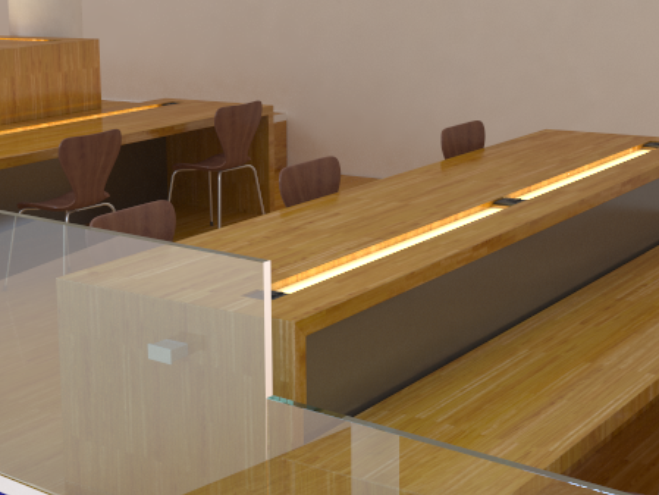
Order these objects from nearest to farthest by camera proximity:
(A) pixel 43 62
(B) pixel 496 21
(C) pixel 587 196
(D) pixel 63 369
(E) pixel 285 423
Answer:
(E) pixel 285 423 < (D) pixel 63 369 < (C) pixel 587 196 < (A) pixel 43 62 < (B) pixel 496 21

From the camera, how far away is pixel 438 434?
3229mm

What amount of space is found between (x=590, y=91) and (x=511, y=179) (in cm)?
278

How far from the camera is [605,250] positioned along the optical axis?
4738mm

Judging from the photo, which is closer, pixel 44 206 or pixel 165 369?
pixel 165 369

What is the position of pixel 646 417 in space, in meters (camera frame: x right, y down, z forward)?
(1.18, 0.63, 5.07)

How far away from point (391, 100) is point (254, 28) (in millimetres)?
1111

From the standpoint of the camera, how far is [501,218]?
13.7 ft

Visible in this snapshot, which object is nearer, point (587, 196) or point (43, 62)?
point (587, 196)

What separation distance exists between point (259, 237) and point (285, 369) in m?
0.88

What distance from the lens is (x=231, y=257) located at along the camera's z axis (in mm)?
2977

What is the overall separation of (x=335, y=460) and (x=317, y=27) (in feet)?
18.6

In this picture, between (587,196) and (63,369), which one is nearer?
(63,369)

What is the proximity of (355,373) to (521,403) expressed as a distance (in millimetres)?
442

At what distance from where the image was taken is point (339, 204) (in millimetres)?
4385

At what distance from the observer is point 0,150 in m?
5.59

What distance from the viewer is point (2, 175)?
6382 mm

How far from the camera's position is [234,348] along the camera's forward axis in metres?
3.03

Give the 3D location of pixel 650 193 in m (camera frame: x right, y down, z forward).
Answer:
(1.21, -0.21, 5.08)

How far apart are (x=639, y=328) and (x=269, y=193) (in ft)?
10.9

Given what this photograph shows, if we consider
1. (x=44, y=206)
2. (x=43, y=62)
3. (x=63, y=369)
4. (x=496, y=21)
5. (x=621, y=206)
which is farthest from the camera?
(x=496, y=21)

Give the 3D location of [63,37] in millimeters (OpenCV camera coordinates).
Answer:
(-1519, -1202, 7310)

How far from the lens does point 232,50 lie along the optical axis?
8665 millimetres
